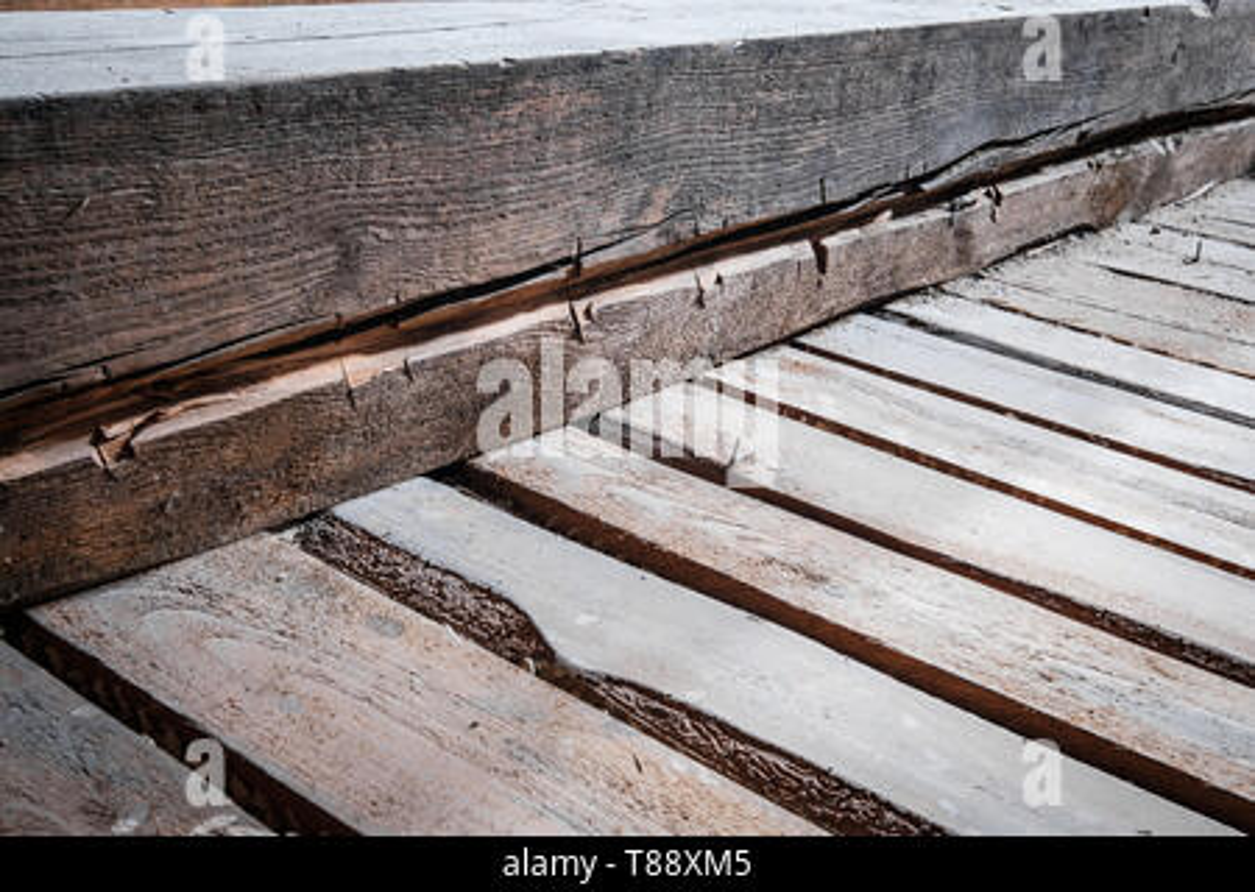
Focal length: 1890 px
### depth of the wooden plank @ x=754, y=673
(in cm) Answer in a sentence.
The image puts the wooden plank @ x=754, y=673 at a depth of 107.4 cm.

